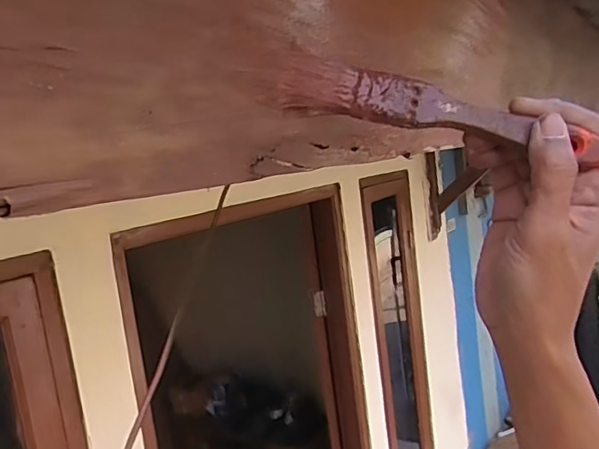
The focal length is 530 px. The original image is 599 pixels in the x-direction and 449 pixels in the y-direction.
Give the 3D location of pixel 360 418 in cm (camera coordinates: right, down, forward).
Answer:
(24.2, 76.8, 209.0)

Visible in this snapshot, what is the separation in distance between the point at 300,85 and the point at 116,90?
0.097m

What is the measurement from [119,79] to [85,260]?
1.034 metres

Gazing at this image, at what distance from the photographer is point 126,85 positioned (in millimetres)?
181

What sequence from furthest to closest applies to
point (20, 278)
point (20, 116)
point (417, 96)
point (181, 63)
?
point (20, 278) > point (417, 96) > point (181, 63) > point (20, 116)

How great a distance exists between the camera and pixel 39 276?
3.489 ft

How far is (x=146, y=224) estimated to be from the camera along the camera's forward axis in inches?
47.96

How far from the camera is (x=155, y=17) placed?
0.184 meters

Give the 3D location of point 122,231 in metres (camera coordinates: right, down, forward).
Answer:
(-0.388, 0.014, 1.189)

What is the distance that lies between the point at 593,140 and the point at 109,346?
3.672ft

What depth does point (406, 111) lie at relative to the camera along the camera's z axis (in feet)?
0.849

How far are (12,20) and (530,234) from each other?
218 mm

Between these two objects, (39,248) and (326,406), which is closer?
(39,248)

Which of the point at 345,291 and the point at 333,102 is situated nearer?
the point at 333,102

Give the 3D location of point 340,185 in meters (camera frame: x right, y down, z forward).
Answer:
(0.152, -0.142, 1.946)

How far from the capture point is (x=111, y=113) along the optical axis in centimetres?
17.8

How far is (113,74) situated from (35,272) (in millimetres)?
998

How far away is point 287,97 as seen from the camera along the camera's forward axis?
0.816 feet

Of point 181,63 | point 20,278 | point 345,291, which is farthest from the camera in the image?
point 345,291

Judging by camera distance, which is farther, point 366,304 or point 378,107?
point 366,304

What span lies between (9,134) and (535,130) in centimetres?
21.8

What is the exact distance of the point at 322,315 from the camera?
207.1cm

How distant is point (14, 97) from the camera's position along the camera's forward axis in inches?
6.06
